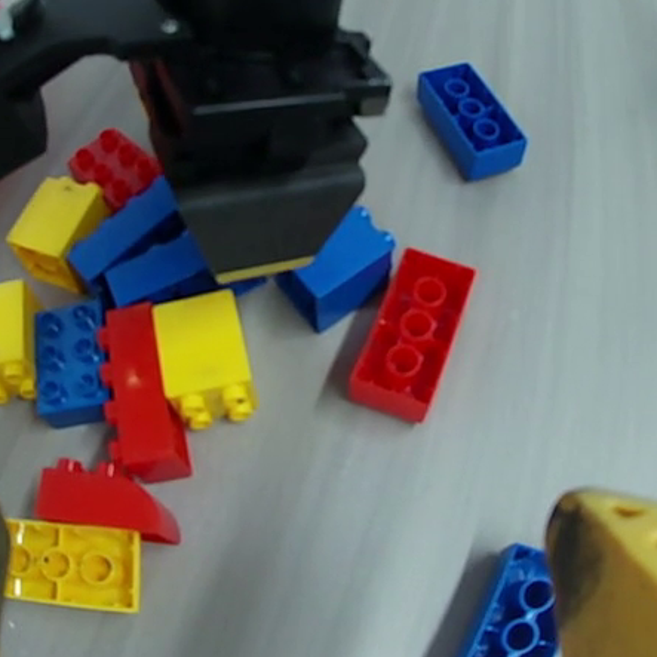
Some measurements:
Which direction should a lid resting on the blue brick at (467, 119) be shifted in the image to cover the yellow brick at (200, 334) instead, left or right?
Left
If the image were flipped horizontally, which would be further left, the yellow brick at (200, 334) or the red lego at (402, 359)?
The red lego
If the photo were rotated 90 degrees clockwise, which would be further right: the blue brick at (467, 119) or the yellow brick at (200, 334)?
The blue brick
